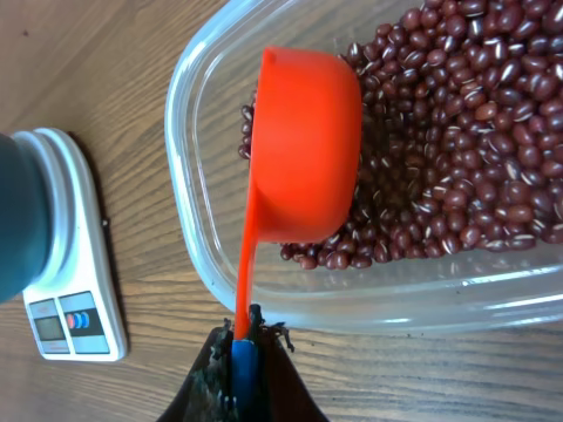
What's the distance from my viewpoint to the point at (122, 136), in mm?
301 mm
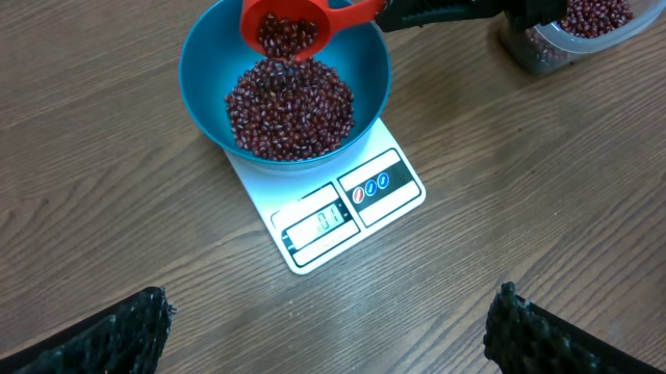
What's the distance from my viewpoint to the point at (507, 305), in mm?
90 mm
